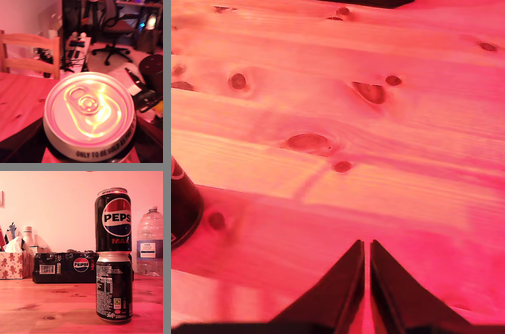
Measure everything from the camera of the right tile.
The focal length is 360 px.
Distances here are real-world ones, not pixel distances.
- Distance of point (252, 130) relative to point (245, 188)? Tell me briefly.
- The distance is about 6.1 centimeters.
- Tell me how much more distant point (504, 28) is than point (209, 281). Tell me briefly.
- My estimate is 13.0 centimeters.
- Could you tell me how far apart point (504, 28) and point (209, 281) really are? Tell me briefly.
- I get 36.8 centimeters.
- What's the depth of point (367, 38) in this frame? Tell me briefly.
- About 38.7 centimeters from the camera.
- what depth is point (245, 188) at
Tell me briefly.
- About 28.8 centimeters.
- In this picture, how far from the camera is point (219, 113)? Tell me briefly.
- I'd say 34.0 centimeters.
